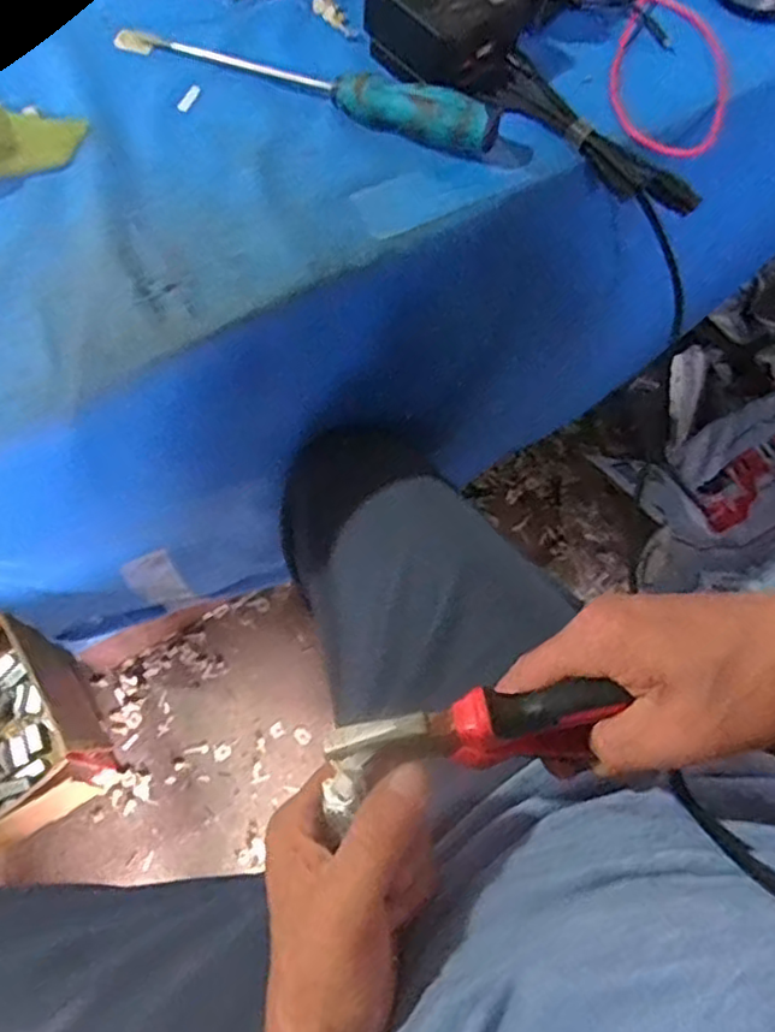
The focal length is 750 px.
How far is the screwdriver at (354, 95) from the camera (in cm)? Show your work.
Opposite edges: (123, 29), (493, 146)
True size across the view ≈ 24.8 cm
Size in the image = sqrt((493 - 123)^2 + (146 - 29)^2) = 388 px
Depth = focal length * true size / size in the image = 750 * 24.8 / 388 = 47.9 cm
